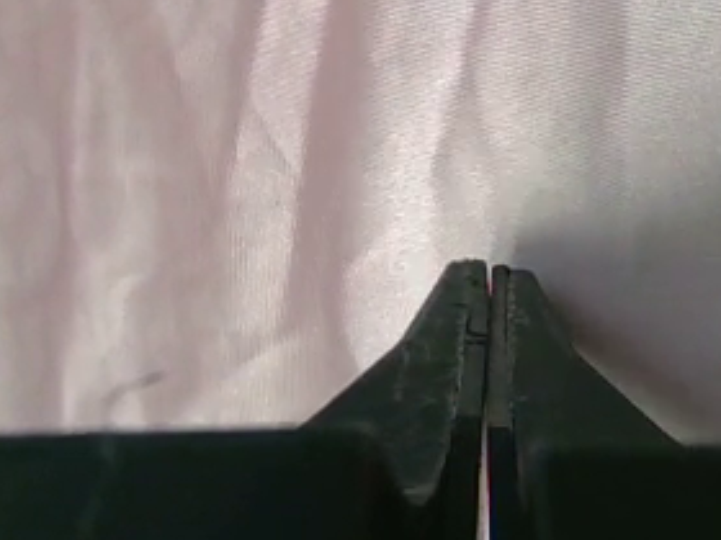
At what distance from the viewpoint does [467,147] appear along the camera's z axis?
0.151 m

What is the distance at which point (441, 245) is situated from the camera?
0.529ft

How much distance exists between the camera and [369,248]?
17.5 cm

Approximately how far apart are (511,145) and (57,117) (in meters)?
0.144

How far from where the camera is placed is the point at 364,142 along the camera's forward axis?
6.65 inches

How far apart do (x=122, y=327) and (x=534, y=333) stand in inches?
6.19

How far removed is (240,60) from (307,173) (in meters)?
0.026

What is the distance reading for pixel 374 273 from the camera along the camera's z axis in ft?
0.576

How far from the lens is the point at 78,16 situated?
0.235 meters

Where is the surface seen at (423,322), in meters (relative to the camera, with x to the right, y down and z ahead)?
(0.008, 0.006, 0.120)

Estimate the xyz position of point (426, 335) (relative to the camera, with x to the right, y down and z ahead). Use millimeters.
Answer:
(8, 7, 114)

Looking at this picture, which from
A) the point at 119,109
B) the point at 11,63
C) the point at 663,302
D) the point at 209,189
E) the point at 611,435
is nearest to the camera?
the point at 611,435

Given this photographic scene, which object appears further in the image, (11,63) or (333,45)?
(11,63)

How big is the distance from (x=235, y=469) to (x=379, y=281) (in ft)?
0.457

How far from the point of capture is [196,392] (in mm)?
234

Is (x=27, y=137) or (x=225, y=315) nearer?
(x=225, y=315)

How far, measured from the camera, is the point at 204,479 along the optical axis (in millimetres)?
36

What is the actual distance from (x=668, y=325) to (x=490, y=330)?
0.027 metres

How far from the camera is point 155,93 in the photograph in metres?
0.217

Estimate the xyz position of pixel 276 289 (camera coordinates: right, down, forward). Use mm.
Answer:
(-15, 3, 199)

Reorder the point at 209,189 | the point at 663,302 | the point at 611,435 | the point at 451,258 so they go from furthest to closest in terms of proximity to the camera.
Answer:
the point at 209,189 → the point at 451,258 → the point at 663,302 → the point at 611,435

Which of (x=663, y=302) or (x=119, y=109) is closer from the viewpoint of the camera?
(x=663, y=302)

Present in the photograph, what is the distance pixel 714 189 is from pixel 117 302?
16.5 centimetres
